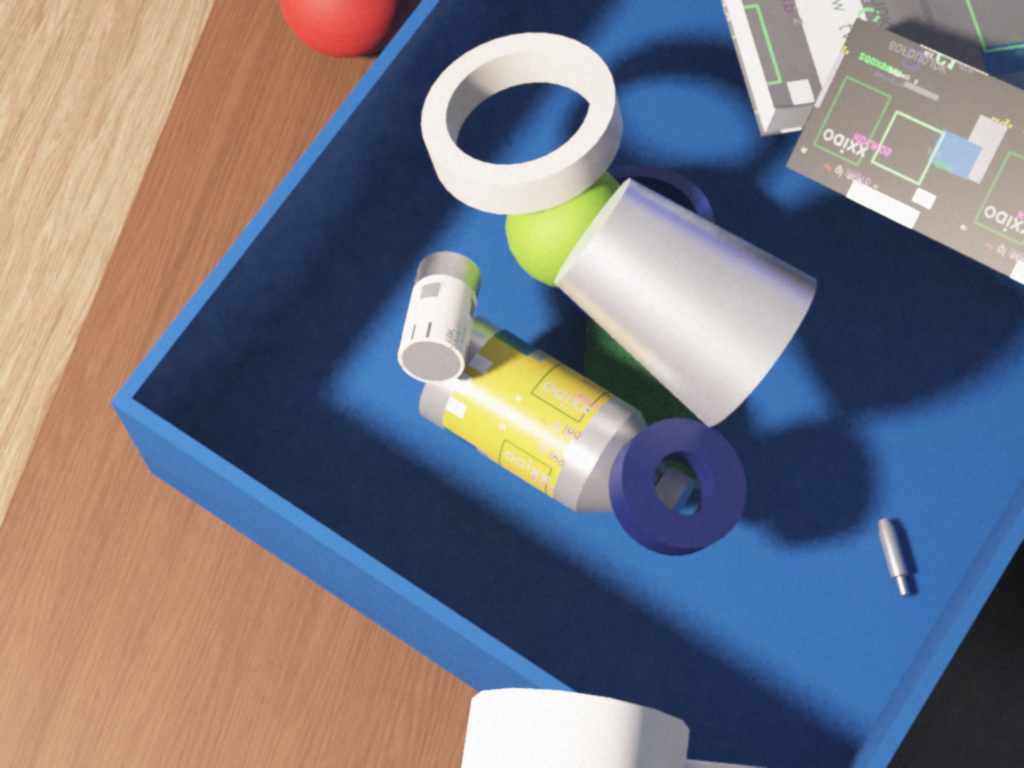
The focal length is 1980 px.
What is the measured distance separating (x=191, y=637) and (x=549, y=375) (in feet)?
0.77

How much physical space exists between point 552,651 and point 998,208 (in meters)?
0.32

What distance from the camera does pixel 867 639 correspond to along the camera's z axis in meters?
1.04

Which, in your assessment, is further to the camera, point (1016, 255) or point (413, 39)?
point (413, 39)

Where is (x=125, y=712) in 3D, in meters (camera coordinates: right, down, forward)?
(-0.201, 0.171, 1.028)

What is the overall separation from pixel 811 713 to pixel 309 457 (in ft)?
0.98

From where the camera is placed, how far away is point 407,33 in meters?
1.02

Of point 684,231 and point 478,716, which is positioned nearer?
point 478,716

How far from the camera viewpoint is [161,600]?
3.438 feet

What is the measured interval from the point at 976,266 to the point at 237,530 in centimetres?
43.5

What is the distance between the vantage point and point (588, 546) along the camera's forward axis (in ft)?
3.46

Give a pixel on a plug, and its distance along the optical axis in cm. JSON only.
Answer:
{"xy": [894, 555], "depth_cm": 104.5}

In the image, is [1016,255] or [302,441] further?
[302,441]

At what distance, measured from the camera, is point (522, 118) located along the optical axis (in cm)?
113.8

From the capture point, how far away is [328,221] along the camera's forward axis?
107.3 centimetres

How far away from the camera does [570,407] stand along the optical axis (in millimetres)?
992

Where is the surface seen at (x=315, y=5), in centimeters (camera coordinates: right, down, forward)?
(-10.9, -21.0, 109.8)

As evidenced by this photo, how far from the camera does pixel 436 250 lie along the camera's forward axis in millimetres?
1111
